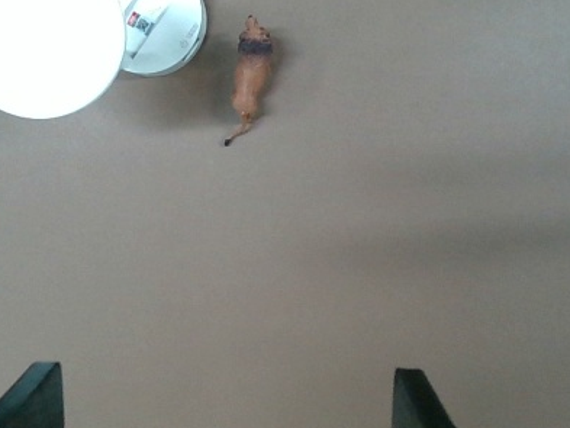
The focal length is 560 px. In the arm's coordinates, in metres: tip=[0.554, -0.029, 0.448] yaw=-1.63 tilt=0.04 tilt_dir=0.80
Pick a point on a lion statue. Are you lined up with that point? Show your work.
Lion statue: pixel (253, 81)
Spot straight below the gripper: (266, 219)
Error right in the picture ≈ -0.008 m
Error up in the picture ≈ 0.141 m
Picture right, in the arm's axes = (cos(yaw), sin(yaw)) = (cos(-1.63), sin(-1.63)) = (-0.059, -0.998)
Picture up, in the arm's axes = (-sin(yaw), cos(yaw)) = (0.998, -0.059)
Move = error right × picture right + error up × picture up = -0.008 × (-0.059, -0.998) + 0.141 × (0.998, -0.059) = (0.141, 0.000) m
Goal = tip + move = (0.554, -0.029) + (0.141, 0.000) = (0.695, -0.029) m
Distance to move = √(0.141² + 0.000²) = 0.141 m
Lined up (within 0.02 m)? 0.141 ≥ 0.02, so no
